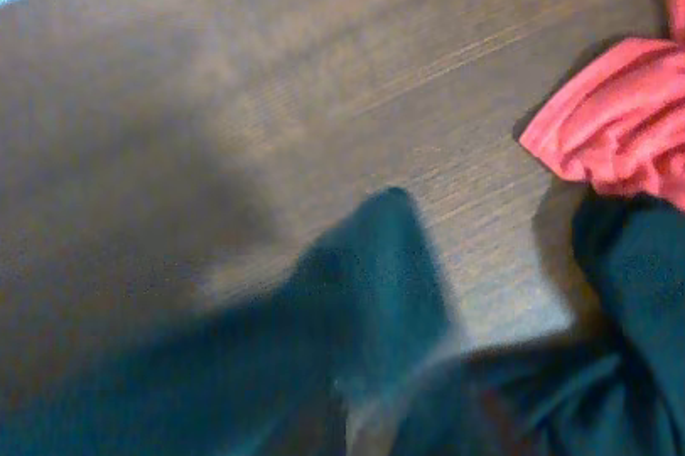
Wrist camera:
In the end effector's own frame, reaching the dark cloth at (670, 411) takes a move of 13.4 centimeters to the right, 13.5 centimeters down and 13.5 centimeters forward.
